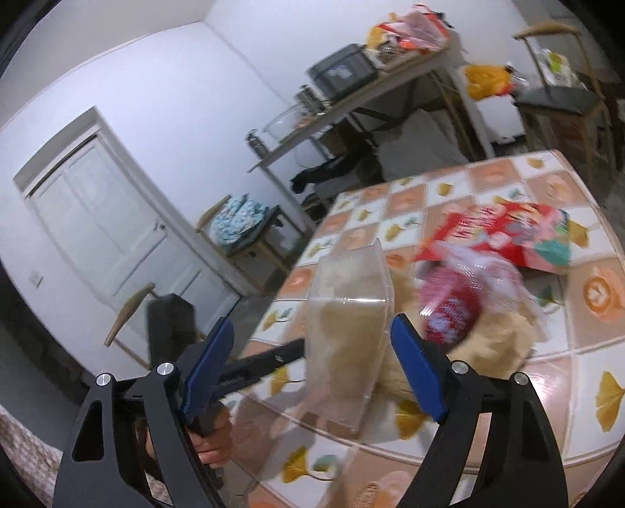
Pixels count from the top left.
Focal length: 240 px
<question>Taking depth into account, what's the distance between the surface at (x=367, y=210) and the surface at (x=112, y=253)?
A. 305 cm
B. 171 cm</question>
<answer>B</answer>
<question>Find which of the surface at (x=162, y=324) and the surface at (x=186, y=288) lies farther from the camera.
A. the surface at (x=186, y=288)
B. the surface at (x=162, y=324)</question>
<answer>A</answer>
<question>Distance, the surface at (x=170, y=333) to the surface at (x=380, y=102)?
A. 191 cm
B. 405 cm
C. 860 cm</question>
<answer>A</answer>
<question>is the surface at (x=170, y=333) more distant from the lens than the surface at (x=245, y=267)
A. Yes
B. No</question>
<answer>B</answer>
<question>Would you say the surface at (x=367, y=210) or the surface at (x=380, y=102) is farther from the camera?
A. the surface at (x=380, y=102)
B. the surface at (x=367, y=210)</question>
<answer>A</answer>
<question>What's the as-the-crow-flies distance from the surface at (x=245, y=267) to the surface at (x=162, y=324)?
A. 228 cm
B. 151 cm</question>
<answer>B</answer>
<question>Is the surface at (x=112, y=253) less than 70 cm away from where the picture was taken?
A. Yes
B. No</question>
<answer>B</answer>
